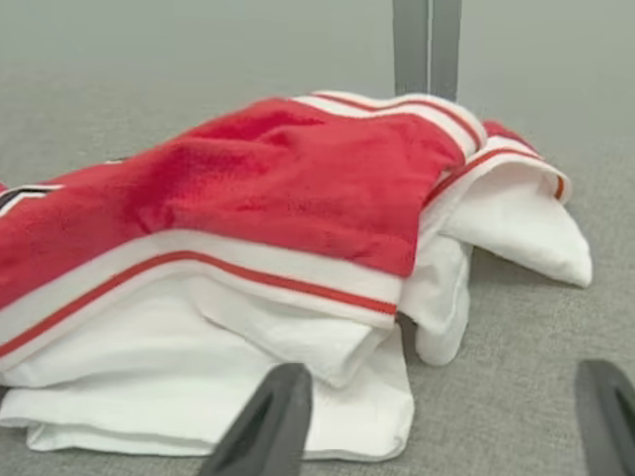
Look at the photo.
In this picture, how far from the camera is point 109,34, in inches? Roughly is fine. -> Approximately 35 inches
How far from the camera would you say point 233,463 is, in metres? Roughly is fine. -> Approximately 0.09 metres
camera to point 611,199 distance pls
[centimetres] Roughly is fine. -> Approximately 31 centimetres
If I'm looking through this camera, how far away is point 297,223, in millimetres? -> Approximately 205 millimetres
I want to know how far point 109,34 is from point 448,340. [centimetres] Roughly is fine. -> Approximately 80 centimetres
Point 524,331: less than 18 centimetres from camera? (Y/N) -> N
